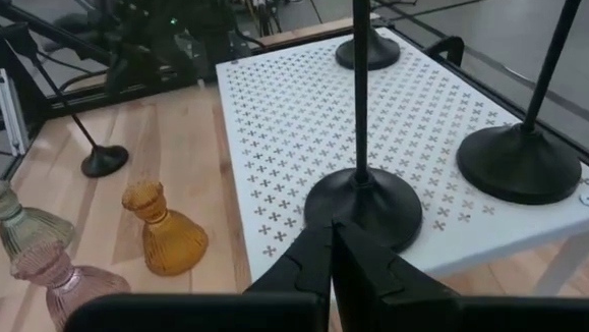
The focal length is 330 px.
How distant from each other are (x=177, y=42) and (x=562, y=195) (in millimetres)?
492

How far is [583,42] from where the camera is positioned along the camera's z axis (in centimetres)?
236.0

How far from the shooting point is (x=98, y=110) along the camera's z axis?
0.656m

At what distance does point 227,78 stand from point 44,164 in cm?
38.1

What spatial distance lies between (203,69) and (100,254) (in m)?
0.420

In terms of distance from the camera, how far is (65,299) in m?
0.295

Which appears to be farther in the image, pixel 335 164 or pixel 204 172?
pixel 204 172

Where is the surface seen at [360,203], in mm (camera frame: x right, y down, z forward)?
(37, 21, 184)

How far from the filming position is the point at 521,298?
3.6 centimetres

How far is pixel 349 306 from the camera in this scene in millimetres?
79

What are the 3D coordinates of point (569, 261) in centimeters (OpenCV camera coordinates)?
(18.9, 6.5, 22.1)

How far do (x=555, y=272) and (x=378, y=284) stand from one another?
0.824 ft

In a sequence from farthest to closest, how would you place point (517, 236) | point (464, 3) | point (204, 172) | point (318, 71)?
point (464, 3) > point (204, 172) > point (318, 71) > point (517, 236)

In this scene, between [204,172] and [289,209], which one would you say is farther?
[204,172]

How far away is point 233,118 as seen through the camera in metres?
0.302

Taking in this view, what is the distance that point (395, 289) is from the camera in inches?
2.33

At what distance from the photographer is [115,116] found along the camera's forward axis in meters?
0.628

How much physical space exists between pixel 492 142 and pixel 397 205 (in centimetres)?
8.3

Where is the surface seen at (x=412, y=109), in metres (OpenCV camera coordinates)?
(0.098, -0.047, 0.273)

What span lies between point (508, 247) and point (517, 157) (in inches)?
2.20

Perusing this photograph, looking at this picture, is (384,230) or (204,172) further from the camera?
(204,172)

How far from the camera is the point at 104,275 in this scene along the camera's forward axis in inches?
12.86

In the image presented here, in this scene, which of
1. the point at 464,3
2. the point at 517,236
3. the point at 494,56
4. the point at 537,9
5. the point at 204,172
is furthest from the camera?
the point at 464,3
